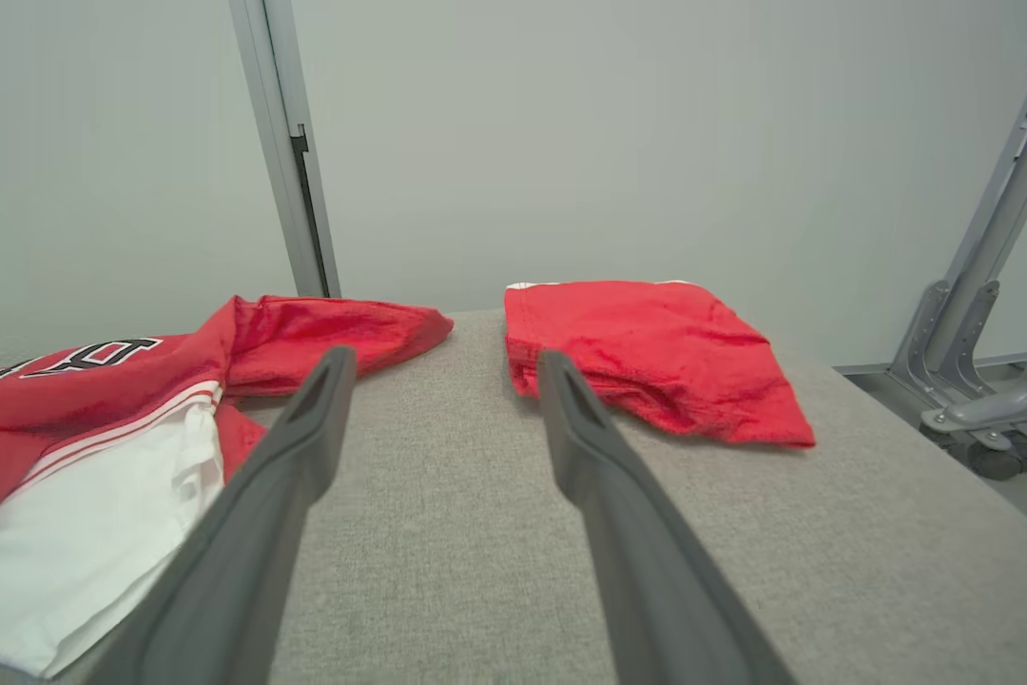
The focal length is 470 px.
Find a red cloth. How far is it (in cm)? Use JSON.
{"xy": [671, 358], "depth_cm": 26.8}
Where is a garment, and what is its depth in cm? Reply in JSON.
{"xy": [50, 469], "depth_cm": 23.5}
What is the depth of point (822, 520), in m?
0.214
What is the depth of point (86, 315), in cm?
70.5
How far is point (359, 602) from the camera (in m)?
0.187
